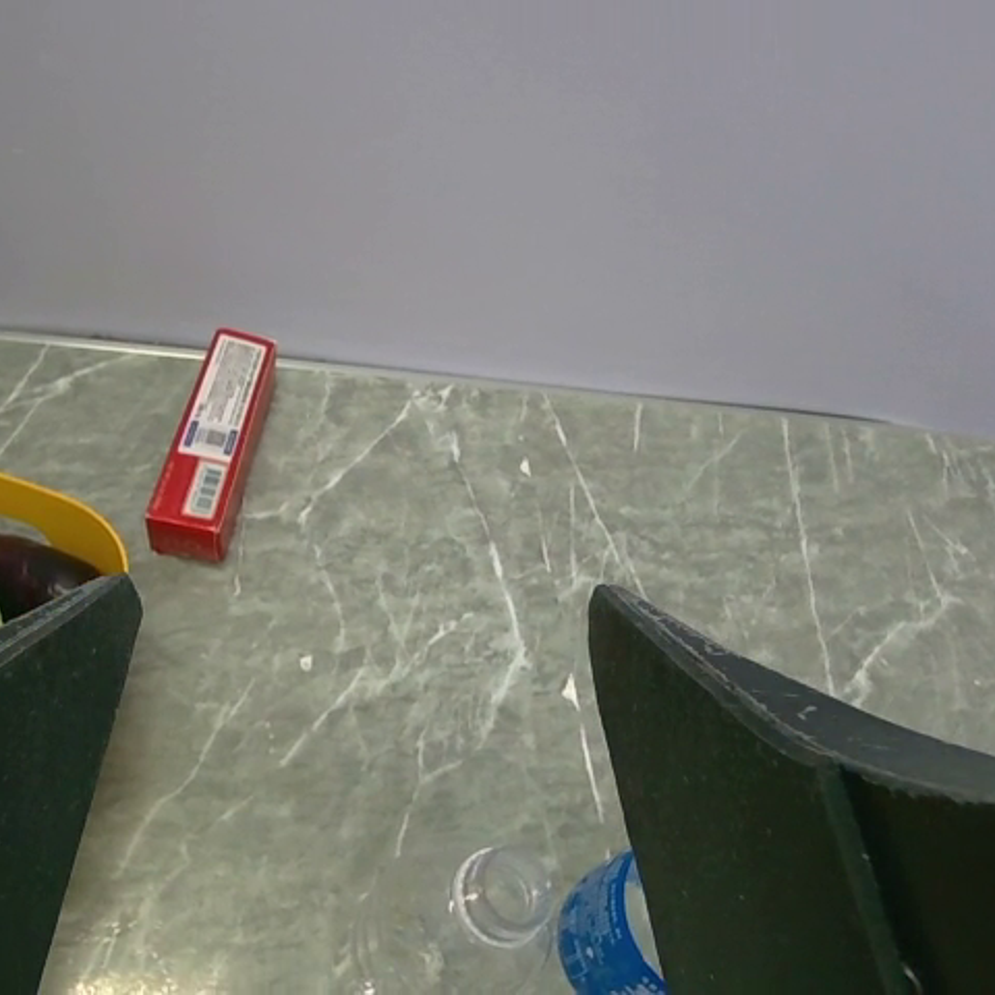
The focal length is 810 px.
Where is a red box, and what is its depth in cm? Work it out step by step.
Position in the image: (202, 481)
Opposite edges: (176, 435), (252, 457)
Size in the image = sqrt((252 - 176)**2 + (457 - 435)**2) = 79 px
Actual size ~ 5.3 cm
Distance from the camera = focal length * actual size / size in the image = 810 * 5.3 / 79 = 54.3 cm
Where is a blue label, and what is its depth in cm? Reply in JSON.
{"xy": [604, 962], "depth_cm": 32.3}
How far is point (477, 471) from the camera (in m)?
0.65
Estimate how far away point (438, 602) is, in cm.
56.5
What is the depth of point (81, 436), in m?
0.59
